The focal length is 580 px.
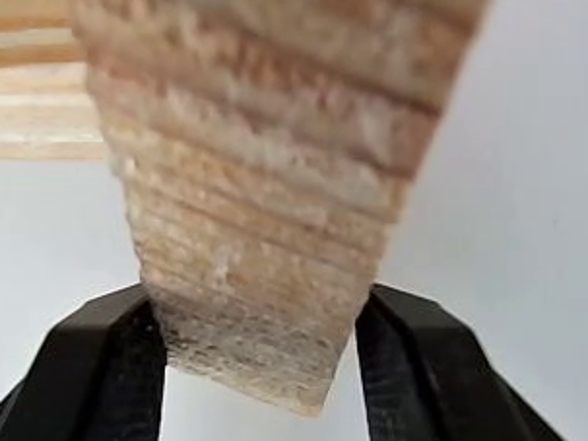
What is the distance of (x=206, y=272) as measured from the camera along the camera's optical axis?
73mm

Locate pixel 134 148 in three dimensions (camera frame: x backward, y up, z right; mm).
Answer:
(-61, 7, -17)

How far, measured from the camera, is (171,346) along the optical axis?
88 mm

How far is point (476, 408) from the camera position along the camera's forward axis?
63 mm

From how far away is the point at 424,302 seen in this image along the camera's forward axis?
0.080 m

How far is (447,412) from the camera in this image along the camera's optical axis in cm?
6.2

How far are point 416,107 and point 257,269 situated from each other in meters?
0.028

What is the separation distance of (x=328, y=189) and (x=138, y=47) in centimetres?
2.3

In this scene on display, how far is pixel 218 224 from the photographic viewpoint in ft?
0.219

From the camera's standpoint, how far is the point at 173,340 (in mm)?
87

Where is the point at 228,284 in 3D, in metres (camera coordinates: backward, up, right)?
(-0.074, -0.008, -0.008)

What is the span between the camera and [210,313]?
0.080 meters

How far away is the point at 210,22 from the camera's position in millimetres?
51

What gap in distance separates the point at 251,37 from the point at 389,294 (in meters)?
0.044

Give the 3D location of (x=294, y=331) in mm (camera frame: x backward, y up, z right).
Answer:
(-80, -15, 0)
